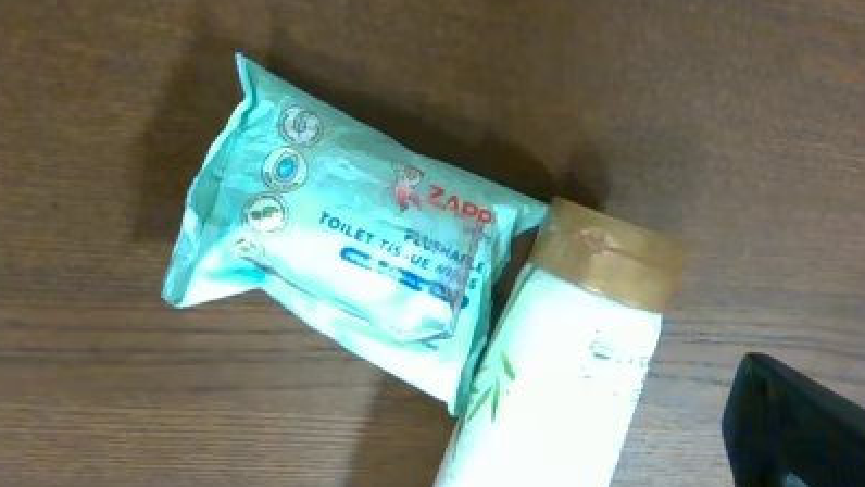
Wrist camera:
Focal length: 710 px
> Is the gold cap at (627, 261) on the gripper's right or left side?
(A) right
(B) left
A
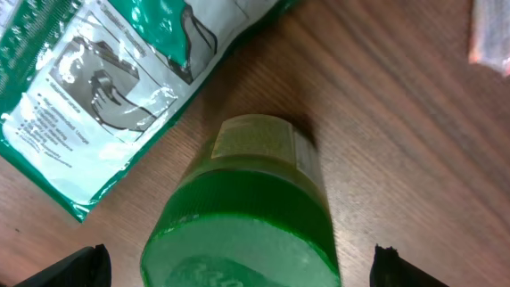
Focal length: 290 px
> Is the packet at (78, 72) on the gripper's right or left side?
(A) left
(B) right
A
